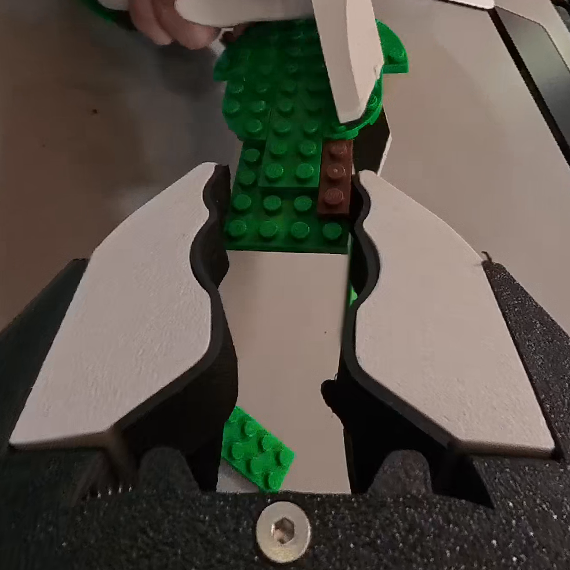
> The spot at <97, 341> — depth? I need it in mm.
78
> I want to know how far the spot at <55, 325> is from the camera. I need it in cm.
8.0
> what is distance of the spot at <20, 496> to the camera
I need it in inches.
2.4
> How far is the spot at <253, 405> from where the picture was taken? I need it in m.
0.180
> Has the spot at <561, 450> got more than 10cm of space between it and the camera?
no
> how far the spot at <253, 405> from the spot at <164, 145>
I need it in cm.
11.2
